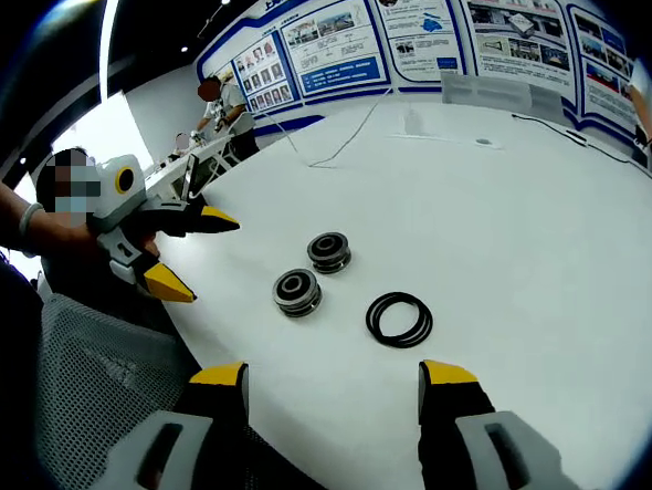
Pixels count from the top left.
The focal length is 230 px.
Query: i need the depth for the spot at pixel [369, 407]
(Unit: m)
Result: 0.122 metres.
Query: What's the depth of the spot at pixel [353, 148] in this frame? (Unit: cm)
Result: 49.9 centimetres.
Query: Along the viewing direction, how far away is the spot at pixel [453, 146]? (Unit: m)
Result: 0.402 metres.
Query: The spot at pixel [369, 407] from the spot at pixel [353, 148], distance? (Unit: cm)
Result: 49.7 centimetres.
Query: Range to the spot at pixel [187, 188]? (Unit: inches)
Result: 16.2 inches.
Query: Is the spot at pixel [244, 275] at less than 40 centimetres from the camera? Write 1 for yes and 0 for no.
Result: 1
